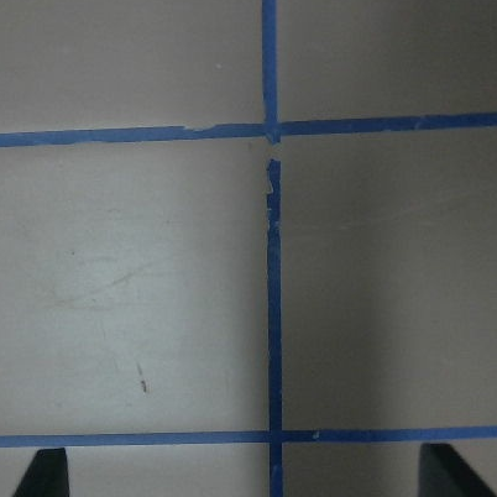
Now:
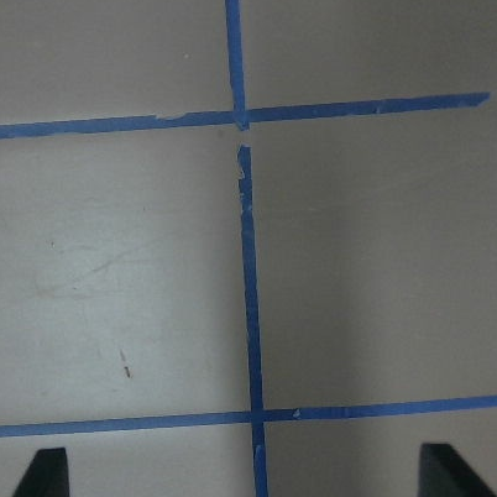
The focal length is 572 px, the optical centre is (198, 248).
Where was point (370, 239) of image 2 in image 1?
[400, 259]
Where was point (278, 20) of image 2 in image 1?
[313, 31]
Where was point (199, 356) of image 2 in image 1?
[219, 373]
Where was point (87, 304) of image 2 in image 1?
[106, 316]
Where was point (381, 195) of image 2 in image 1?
[413, 215]
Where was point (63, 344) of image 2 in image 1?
[81, 356]
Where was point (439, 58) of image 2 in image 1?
[479, 75]
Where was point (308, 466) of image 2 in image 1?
[327, 490]
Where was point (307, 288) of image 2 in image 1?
[332, 308]
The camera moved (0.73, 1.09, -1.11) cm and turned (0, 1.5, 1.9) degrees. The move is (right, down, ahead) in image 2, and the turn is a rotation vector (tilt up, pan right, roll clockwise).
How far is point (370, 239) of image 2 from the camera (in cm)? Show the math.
Same point in image 1: (400, 259)
Lens distortion: small
With the camera's turn undone = (400, 259) rotated by (0, -1.5, -1.9) degrees = (384, 253)
Shift in x = 384 - 370 = 14 px
Pixels from centre = 384 - 198 = 186 px
Depth = (focal length * move right - pixels from centre * move ahead) / shift = (572 * 0.73 - 186 * (-1.11)) / 14 = (417.56 - (-206.46)) / 14 = 624.02 / 14 = 44.6 cm
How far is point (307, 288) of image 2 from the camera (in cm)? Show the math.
Same point in image 1: (332, 308)
Lens distortion: small
With the camera's turn undone = (332, 308) rotated by (0, -1.5, -1.9) degrees = (318, 303)
Shift in y = 303 - 288 = 15 px
Pixels from centre = 303 - 248 = 55 px
Depth = (focal length * move down - pixels from centre * move ahead) / shift = (572 * 1.09 - 55 * (-1.11)) / 15 = (623.48 - (-61.05)) / 15 = 684.53 / 15 = 45.6 cm
